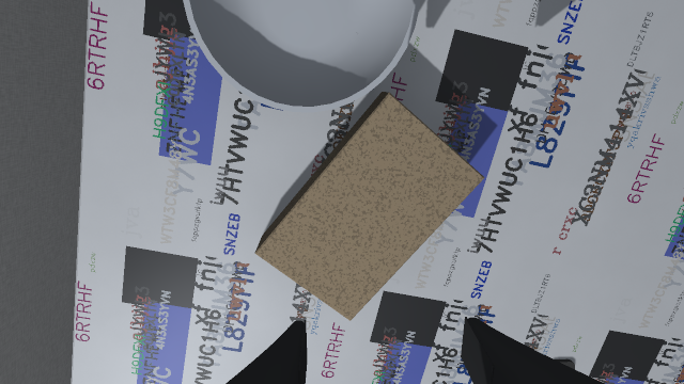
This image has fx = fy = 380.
(1) I need to line up with the spot at (x=180, y=222). How far sideways? Measure in cm. Just the number. Use signs: + is right.
Solution: -11.3
(2) What's the along-axis gap between the gripper tips and the box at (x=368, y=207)? Measure in cm. Just the number.
Solution: 9.6
(3) The spot at (x=191, y=140): left or right of the hand?
Solution: left
(4) In the approach direction, what's the distance between the fingertips and the spot at (x=512, y=241)? Measure in cm. Just the number.
Solution: 12.6
(5) Where does the spot at (x=512, y=241) sit laterally compared with the fingertips? Measure in cm. Just the number. Positive means right.
Solution: +10.3
